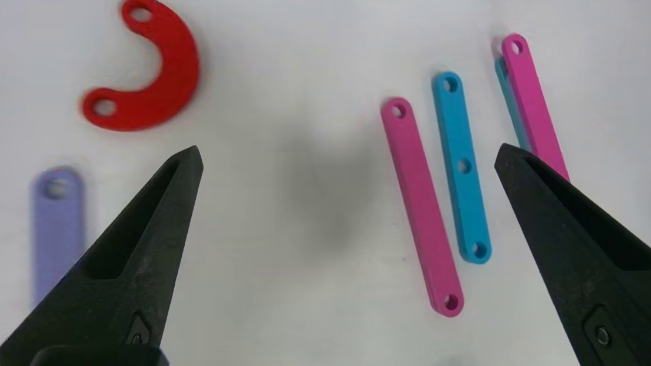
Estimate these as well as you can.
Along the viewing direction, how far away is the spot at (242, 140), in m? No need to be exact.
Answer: Maybe 0.19 m.
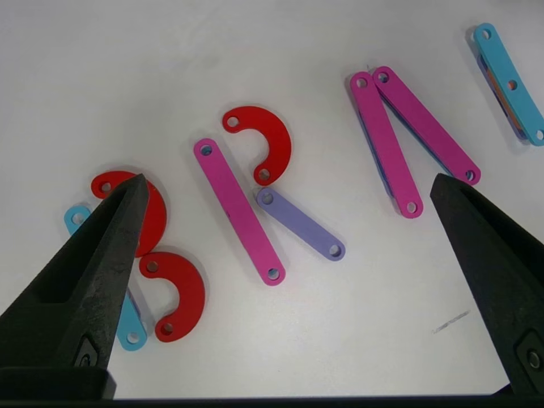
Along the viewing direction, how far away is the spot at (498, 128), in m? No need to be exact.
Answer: Maybe 0.33 m.
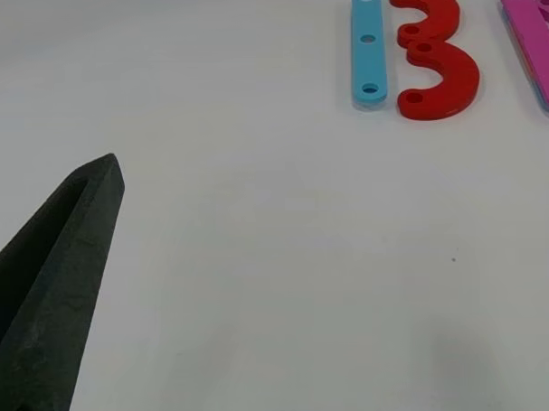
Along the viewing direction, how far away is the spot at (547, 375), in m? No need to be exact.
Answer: Maybe 0.22 m.
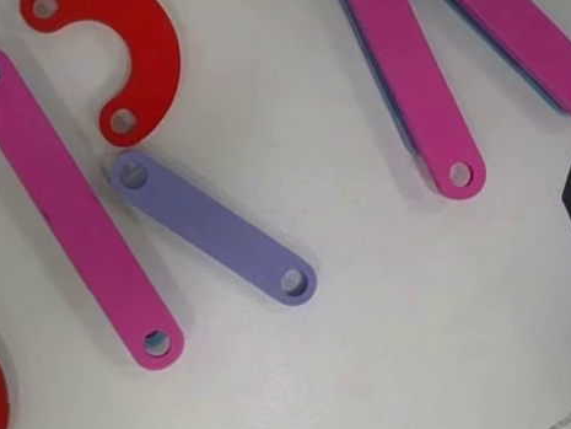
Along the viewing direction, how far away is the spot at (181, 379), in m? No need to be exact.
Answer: Maybe 0.29 m.
